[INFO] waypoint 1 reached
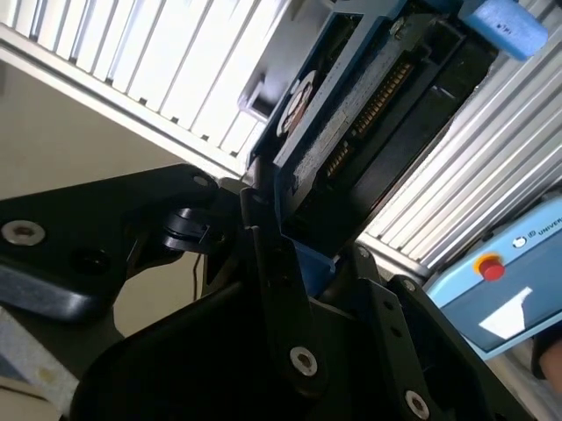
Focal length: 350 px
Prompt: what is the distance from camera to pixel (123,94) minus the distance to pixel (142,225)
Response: 0.303 m

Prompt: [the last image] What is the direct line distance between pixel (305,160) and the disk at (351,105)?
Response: 0.028 m

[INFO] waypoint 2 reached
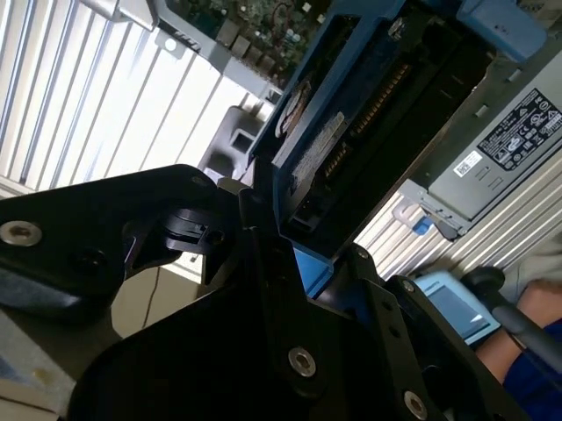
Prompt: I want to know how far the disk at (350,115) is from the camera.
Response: 0.114 m

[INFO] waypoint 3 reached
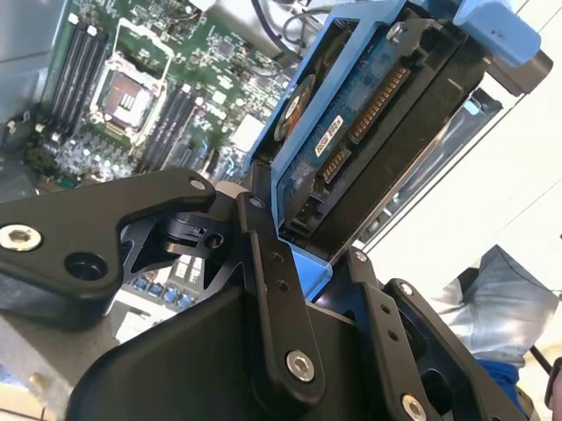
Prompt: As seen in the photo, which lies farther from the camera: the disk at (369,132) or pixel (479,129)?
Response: Pixel (479,129)

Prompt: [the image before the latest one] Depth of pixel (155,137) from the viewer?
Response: 0.484 m

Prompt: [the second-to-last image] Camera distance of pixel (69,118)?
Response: 0.470 m

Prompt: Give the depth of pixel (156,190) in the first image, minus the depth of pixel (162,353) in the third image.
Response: 0.034 m

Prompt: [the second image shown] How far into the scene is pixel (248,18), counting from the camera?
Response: 0.395 m

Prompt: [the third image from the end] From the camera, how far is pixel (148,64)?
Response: 0.379 m

